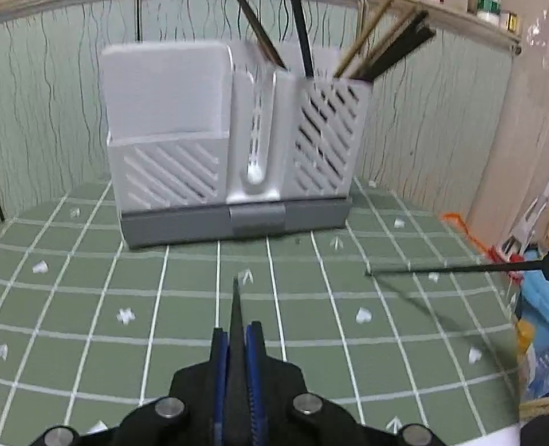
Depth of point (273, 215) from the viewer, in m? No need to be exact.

0.34 m

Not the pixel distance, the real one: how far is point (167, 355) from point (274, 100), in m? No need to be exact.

0.22 m

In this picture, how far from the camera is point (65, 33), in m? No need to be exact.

0.57 m

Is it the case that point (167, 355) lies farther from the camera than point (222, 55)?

No

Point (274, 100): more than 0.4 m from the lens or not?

No

